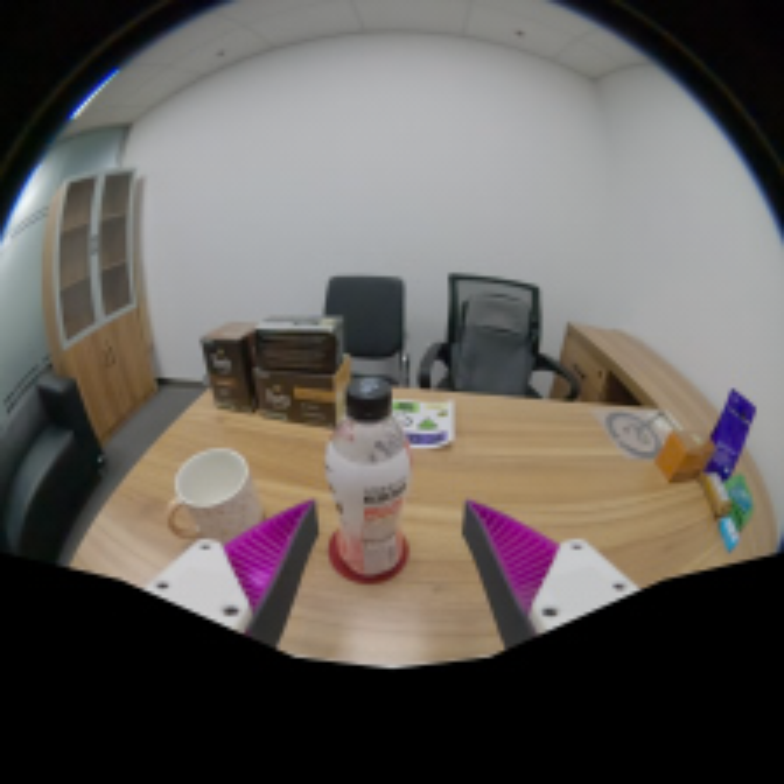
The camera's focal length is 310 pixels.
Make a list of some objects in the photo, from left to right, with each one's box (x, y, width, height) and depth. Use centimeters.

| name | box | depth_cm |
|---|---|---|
| white mug | [168, 448, 94, 94] | 31.5 |
| dark brown box | [200, 322, 56, 91] | 46.6 |
| dark brown box | [252, 354, 98, 73] | 48.4 |
| dark brown box | [256, 315, 87, 59] | 44.5 |
| black chair | [326, 276, 84, 109] | 137.6 |
| plastic bottle | [326, 378, 84, 200] | 18.9 |
| black chair | [416, 273, 165, 126] | 112.6 |
| wooden cabinet | [550, 326, 94, 80] | 95.7 |

